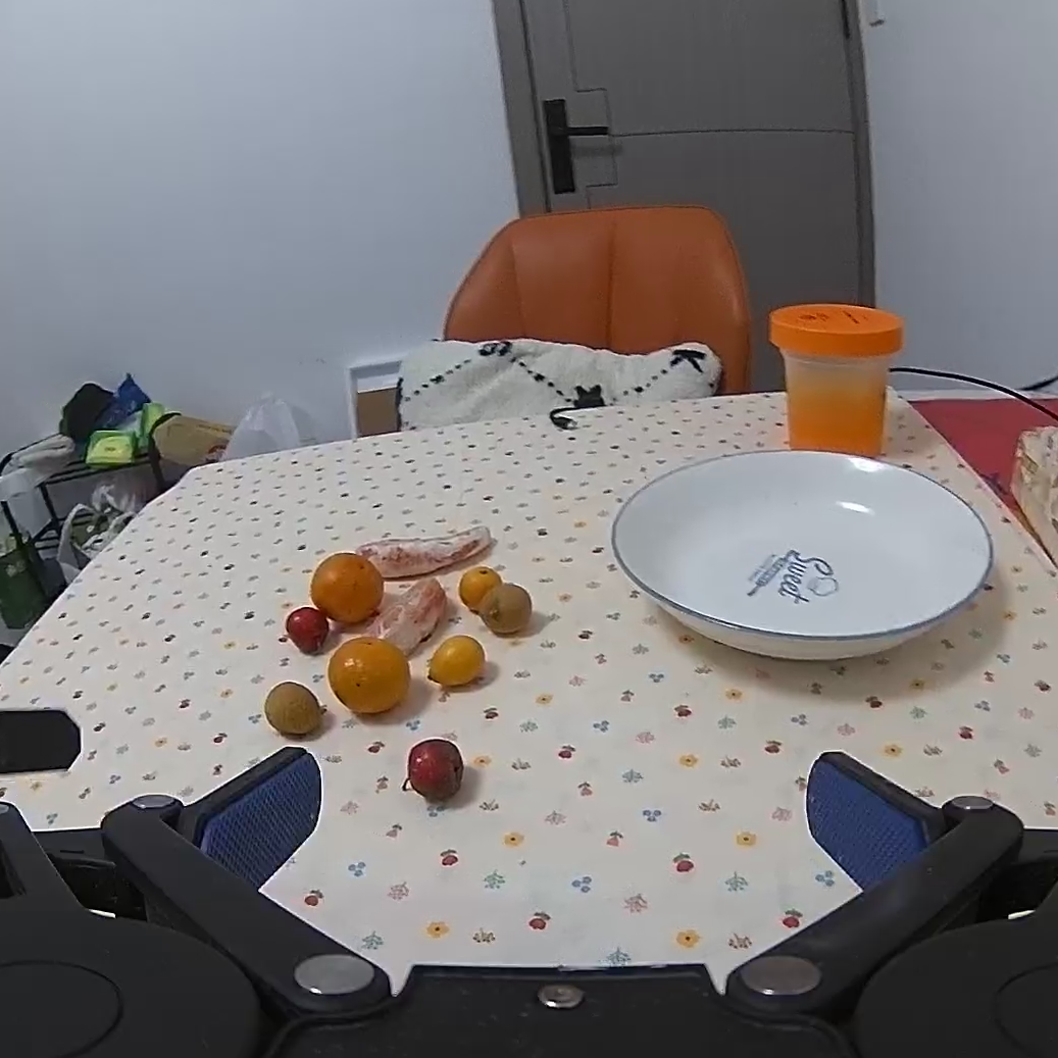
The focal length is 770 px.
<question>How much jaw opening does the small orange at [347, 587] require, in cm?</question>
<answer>4.2 cm</answer>
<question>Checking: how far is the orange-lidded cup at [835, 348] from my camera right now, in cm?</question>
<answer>49.4 cm</answer>
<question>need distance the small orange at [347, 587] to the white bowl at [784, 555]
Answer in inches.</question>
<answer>9.8 in</answer>
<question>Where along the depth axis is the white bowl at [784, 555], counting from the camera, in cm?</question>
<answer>43.0 cm</answer>
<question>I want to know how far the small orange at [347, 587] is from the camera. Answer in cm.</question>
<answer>41.4 cm</answer>
